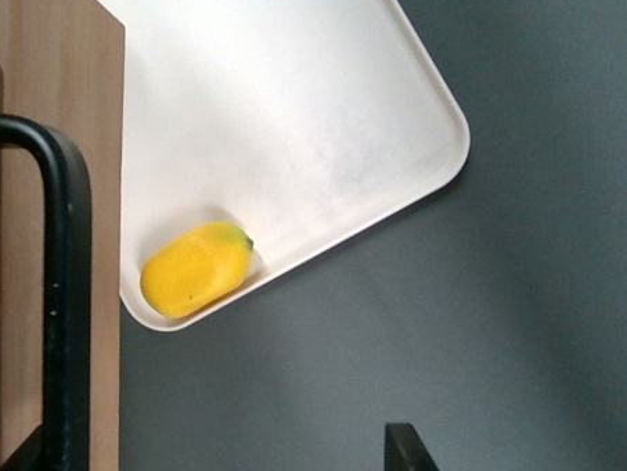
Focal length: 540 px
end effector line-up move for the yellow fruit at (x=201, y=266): left by 0.03 m / up by 0.02 m
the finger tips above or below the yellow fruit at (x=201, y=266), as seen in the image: below
